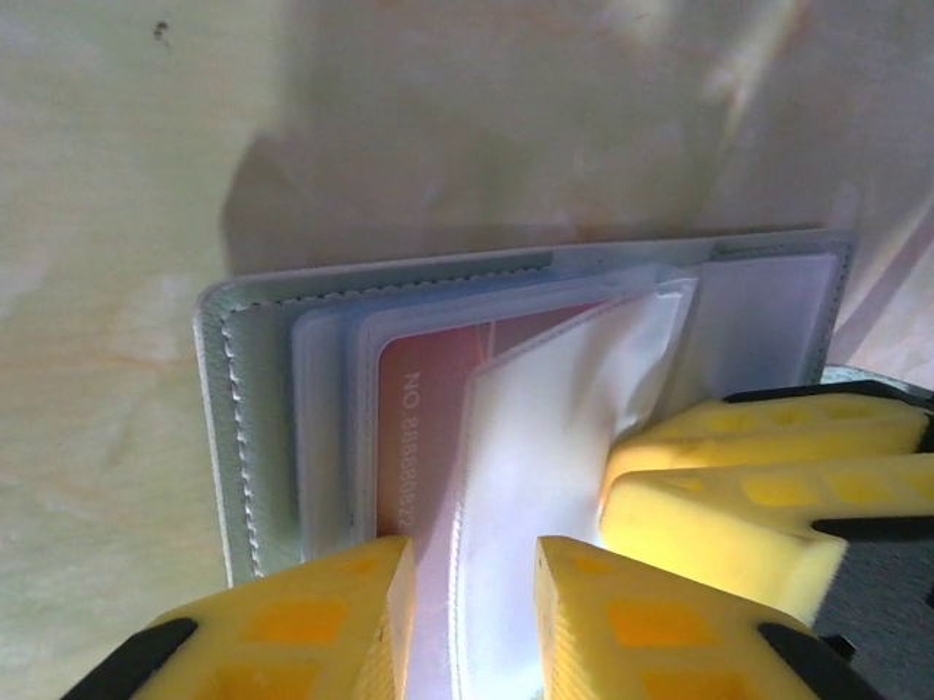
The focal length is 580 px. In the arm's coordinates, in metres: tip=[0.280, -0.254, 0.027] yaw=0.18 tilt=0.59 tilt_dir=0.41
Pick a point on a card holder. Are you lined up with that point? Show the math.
Card holder: at (263, 423)
Where the gripper would land: (457, 511)
Offset right in the picture ~ -0.028 m
Offset up in the picture ~ 0.022 m
Picture right, in the arm's axes = (cos(yaw), sin(yaw)) = (cos(0.18), sin(0.18)) = (0.984, 0.179)
Picture up, in the arm's axes = (-sin(yaw), cos(yaw)) = (-0.179, 0.984)
Move = offset right * picture right + offset up * picture up = -0.028 * (0.984, 0.179) + 0.022 * (-0.179, 0.984) = (-0.031, 0.017) m
Target = tip + move = (0.280, -0.254) + (-0.031, 0.017) = (0.249, -0.237) m
Distance to move = sqrt((-0.031)**2 + 0.017**2) = 0.035 m
Lined up (within 0.02 m)? 0.035 >= 0.02, so no
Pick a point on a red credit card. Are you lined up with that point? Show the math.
Red credit card: at (421, 423)
Where the gripper would land: (457, 511)
Offset right in the picture ~ -0.008 m
Offset up in the picture ~ 0.020 m
Picture right, in the arm's axes = (cos(yaw), sin(yaw)) = (cos(0.18), sin(0.18)) = (0.984, 0.179)
Picture up, in the arm's axes = (-sin(yaw), cos(yaw)) = (-0.179, 0.984)
Move = offset right * picture right + offset up * picture up = -0.008 * (0.984, 0.179) + 0.020 * (-0.179, 0.984) = (-0.011, 0.018) m
Target = tip + move = (0.280, -0.254) + (-0.011, 0.018) = (0.269, -0.236) m
Distance to move = sqrt((-0.011)**2 + 0.018**2) = 0.021 m
Lined up (within 0.02 m)? 0.021 >= 0.02, so no
